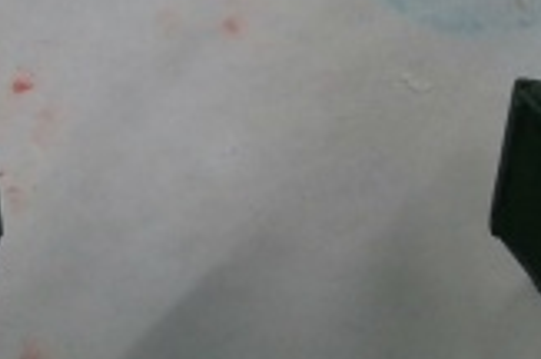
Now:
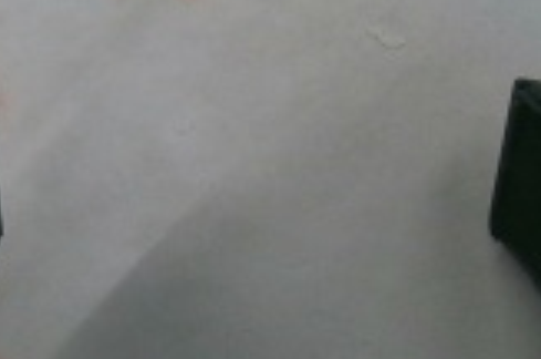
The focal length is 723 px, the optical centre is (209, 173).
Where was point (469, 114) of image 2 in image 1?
[490, 155]
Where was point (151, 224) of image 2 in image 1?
[192, 237]
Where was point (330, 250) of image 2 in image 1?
[360, 270]
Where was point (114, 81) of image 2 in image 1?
[161, 105]
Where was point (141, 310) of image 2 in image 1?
[181, 316]
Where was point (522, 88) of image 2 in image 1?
on the gripper
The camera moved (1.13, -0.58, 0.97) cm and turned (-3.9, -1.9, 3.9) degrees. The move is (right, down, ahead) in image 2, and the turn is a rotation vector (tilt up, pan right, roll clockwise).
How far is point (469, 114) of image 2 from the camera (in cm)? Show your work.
In image 1: (490, 155)
Lens distortion: small
Without the rotation = (490, 155) rotated by (3.9, 1.9, -3.9) degrees = (516, 85)
Disparity in x = 516 - 469 = 47 px
Pixels from centre = 516 - 209 = 307 px
Depth = (focal length * move right - pixels from centre * move ahead) / disparity = (723 * 1.13 - 307 * 0.97) / 47 = (816.99 - 297.79) / 47 = 519.2 / 47 = 11.0 cm
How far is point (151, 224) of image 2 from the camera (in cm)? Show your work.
In image 1: (192, 237)
Lens distortion: small
Without the rotation = (192, 237) rotated by (3.9, 1.9, -3.9) degrees = (219, 188)
Disparity in x = 219 - 151 = 68 px
Pixels from centre = 219 - 209 = 10 px
Depth = (focal length * move right - pixels from centre * move ahead) / disparity = (723 * 1.13 - 10 * 0.97) / 68 = (816.99 - 9.7) / 68 = 807.29 / 68 = 11.9 cm
